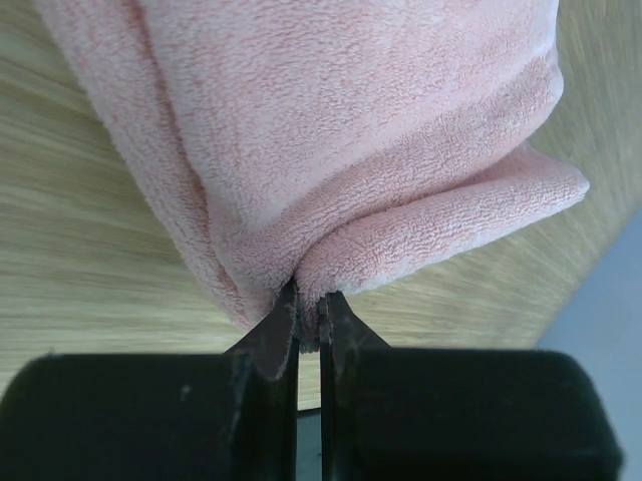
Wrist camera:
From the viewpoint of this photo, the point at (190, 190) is 11.2 centimeters away.
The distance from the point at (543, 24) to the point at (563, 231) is 29.8 centimeters.
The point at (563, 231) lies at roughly 40.6 centimeters from the camera.
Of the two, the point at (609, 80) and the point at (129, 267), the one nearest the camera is the point at (129, 267).
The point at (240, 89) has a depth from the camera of 10.2 centimeters.
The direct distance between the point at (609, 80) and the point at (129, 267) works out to 33.9 centimeters.
